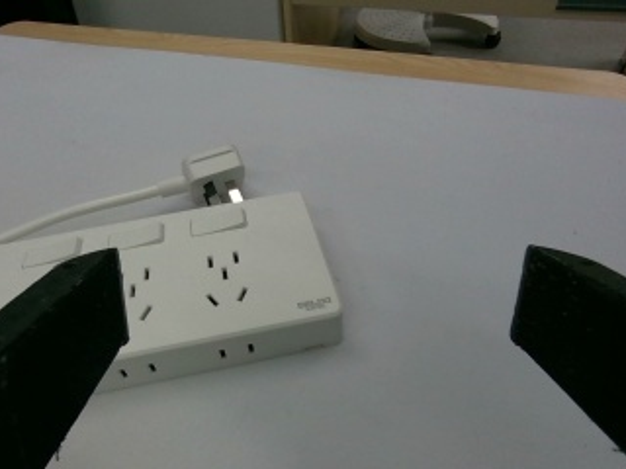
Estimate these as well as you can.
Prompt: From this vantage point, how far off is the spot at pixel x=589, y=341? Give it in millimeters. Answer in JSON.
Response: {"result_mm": 81}

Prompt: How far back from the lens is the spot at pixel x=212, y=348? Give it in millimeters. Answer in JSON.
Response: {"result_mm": 182}

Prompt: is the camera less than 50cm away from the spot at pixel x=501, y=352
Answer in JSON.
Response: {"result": true}

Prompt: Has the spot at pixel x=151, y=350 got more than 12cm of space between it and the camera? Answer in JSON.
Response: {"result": true}

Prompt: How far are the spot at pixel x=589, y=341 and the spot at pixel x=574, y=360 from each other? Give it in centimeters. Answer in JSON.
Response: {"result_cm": 0.6}

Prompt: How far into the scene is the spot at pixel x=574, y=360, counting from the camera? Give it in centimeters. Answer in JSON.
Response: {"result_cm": 8.5}

